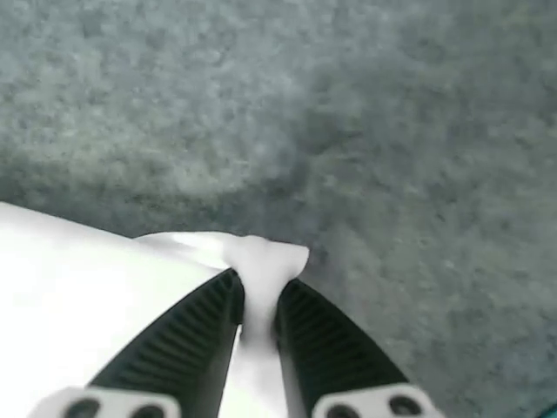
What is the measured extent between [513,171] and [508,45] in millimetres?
40

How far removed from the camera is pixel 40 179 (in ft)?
0.435

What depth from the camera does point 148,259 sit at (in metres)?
0.136

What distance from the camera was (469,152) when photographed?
0.128m

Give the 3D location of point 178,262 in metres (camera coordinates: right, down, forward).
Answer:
(-0.037, 0.018, 0.136)

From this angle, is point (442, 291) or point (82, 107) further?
point (442, 291)

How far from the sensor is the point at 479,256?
0.463ft

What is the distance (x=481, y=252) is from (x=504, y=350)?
47 mm

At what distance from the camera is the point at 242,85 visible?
12.1cm

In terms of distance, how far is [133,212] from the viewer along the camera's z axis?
13.7 centimetres

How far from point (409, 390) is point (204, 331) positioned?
0.163 ft

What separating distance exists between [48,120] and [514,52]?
0.475ft

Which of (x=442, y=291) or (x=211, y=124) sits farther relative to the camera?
(x=442, y=291)

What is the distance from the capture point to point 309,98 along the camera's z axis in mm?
122

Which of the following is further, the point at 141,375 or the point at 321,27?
the point at 321,27

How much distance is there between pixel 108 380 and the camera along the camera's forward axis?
7.9 cm

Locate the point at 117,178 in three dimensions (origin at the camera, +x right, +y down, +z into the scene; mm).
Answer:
(-57, -11, 132)
